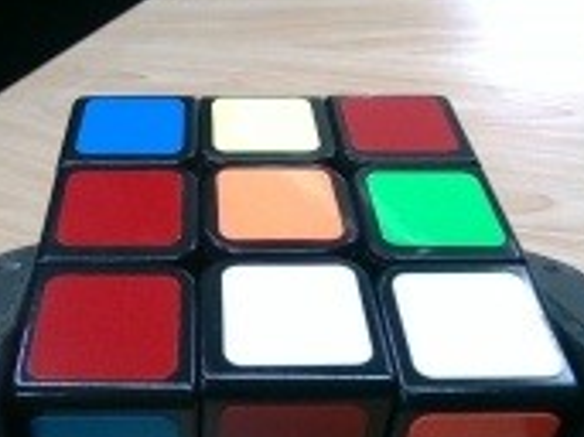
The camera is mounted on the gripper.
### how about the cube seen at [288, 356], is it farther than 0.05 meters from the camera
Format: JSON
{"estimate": true}

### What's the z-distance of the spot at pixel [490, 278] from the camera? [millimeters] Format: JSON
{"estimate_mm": 89}

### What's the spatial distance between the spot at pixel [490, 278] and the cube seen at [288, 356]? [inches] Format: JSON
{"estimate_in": 1.1}

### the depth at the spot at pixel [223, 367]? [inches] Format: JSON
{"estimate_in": 2.9}

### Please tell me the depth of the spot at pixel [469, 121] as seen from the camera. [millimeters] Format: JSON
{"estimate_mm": 354}

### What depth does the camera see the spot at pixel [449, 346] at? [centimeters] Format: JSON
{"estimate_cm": 8.1}

